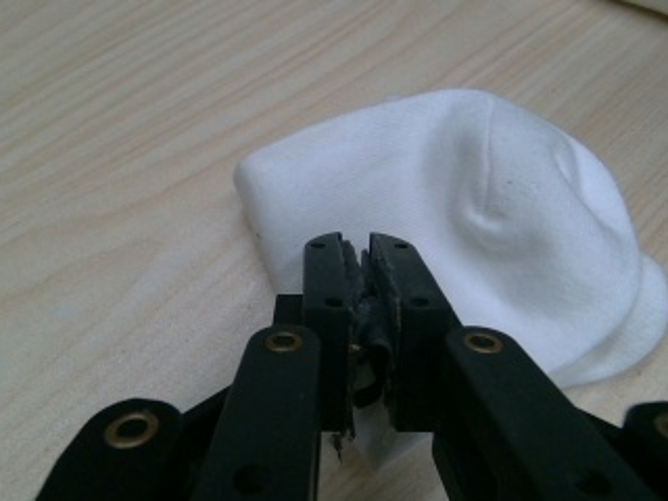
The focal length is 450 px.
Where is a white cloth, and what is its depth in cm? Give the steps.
Pixel: (441, 170)
Edges: (258, 151), (664, 285)
Span in pixels = √((664 − 258)² + (285 − 151)²) = 428 px
True span ≈ 10.6 cm
Distance = focal length × true span / span in pixels = 450 × 10.6 / 428 = 11.1 cm
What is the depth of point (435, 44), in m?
0.165
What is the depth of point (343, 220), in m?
0.097
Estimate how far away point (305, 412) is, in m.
0.055
